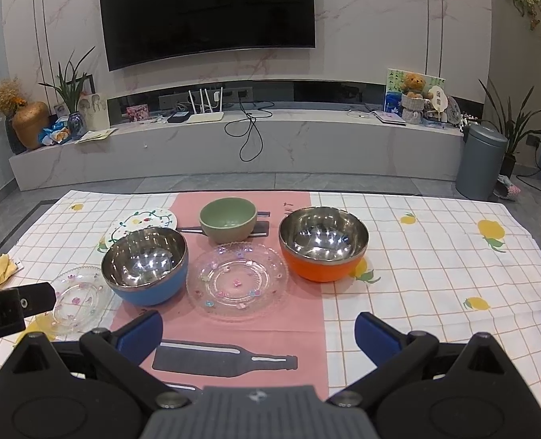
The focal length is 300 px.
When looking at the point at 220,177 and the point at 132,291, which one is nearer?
the point at 132,291

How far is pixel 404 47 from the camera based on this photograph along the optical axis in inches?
53.93

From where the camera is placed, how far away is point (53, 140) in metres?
1.560

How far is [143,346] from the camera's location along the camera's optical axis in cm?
10.6

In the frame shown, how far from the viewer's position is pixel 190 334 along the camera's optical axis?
347 millimetres

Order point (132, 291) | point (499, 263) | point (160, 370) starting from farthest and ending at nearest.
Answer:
point (499, 263), point (132, 291), point (160, 370)

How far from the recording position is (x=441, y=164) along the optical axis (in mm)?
1497

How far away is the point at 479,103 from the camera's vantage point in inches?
58.17

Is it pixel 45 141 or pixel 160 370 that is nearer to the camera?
pixel 160 370

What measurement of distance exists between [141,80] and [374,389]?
1.921 m

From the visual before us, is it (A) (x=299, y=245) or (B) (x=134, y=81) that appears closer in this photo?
(A) (x=299, y=245)

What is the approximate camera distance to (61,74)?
1382mm

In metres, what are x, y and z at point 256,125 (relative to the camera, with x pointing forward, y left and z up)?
(1.468, 0.067, 0.478)

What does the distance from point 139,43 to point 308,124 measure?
105.4 centimetres

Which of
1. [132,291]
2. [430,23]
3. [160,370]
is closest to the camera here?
[160,370]

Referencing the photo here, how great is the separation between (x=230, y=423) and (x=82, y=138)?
1.947 metres

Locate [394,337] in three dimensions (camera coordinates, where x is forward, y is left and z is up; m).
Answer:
(0.096, -0.046, -0.042)

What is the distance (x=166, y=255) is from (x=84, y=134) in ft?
5.495

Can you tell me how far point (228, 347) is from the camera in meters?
0.332

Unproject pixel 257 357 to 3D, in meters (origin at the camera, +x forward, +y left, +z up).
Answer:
(0.320, 0.014, -0.159)

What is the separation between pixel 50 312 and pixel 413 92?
1795 mm

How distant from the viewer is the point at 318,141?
4.926 feet

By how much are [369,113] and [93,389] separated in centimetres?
179.5
